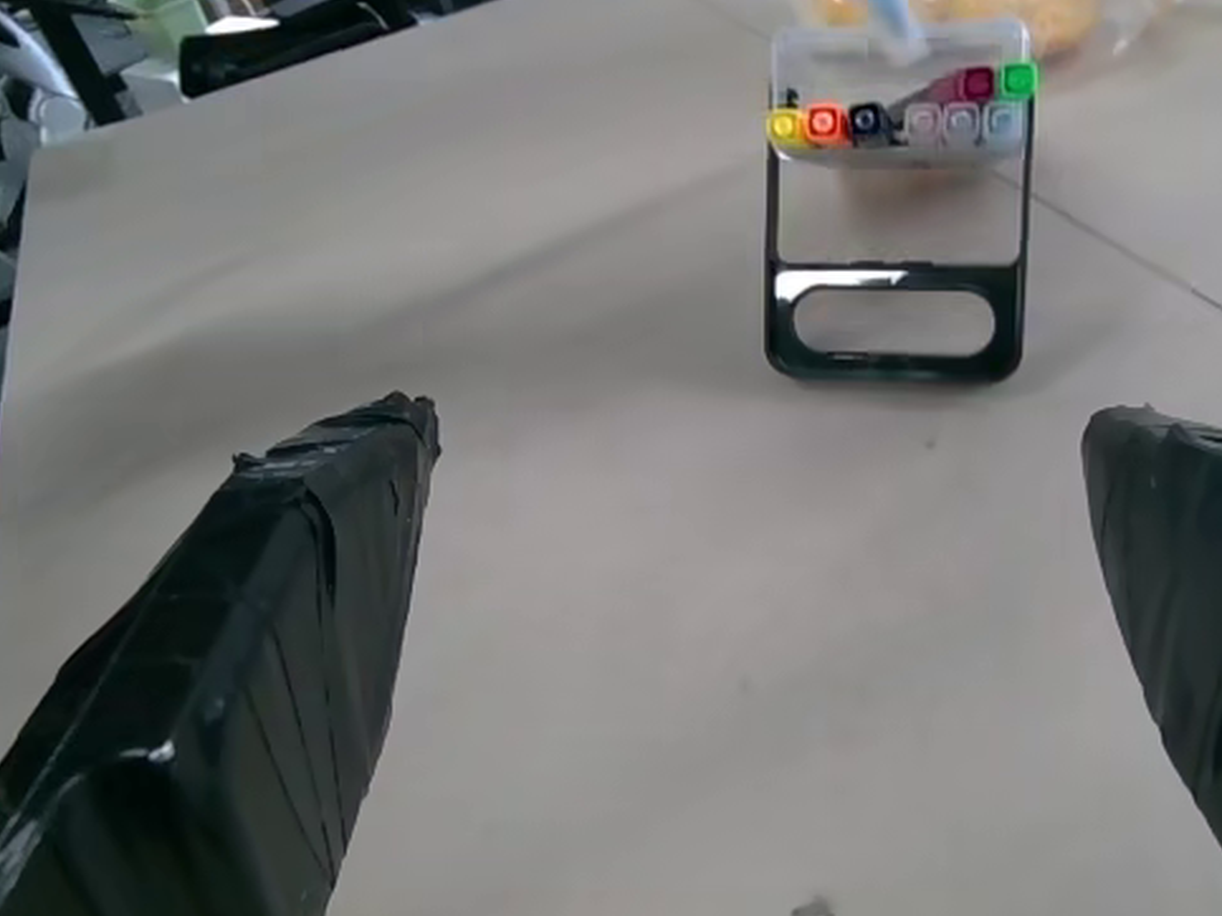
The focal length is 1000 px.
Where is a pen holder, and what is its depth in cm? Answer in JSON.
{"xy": [848, 234], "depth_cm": 36.2}
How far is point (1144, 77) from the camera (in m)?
0.432
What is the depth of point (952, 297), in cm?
31.6
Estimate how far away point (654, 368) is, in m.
0.330
